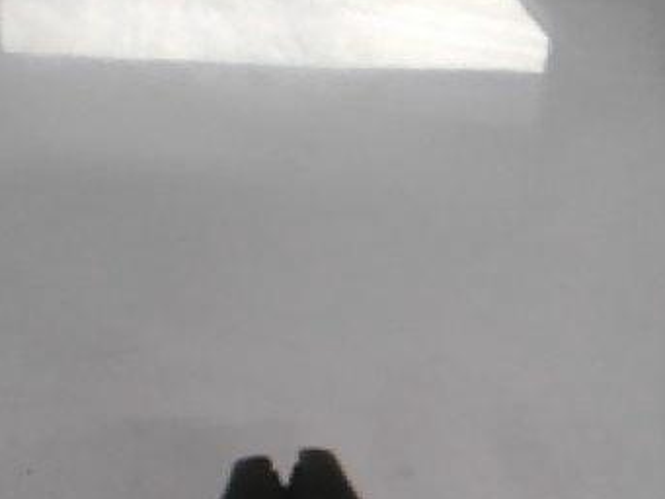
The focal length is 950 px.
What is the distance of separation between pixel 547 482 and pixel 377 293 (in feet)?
0.13

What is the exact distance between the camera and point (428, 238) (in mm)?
156

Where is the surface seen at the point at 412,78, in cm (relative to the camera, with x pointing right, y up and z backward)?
(1.3, 2.8, -16.0)

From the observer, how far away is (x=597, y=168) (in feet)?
0.53

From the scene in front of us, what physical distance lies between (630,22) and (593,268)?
43mm

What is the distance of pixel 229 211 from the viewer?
0.502 ft

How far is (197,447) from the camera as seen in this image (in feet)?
0.48

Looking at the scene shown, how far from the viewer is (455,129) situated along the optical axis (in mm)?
160

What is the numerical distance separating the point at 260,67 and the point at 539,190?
50 mm

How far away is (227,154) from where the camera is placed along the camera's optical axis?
0.15m

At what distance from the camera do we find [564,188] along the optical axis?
0.525ft

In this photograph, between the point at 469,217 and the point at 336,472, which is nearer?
the point at 336,472

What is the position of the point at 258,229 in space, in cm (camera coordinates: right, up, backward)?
(-1.2, 0.3, -15.3)

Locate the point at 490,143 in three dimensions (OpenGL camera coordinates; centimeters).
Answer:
(2.6, 1.8, -16.0)

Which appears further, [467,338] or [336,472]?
[467,338]

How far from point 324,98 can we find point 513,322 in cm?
4.8

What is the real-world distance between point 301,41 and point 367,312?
4.6 cm

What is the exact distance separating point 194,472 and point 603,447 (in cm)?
6.4

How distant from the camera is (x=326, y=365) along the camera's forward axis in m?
0.15

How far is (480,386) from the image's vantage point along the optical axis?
0.500ft
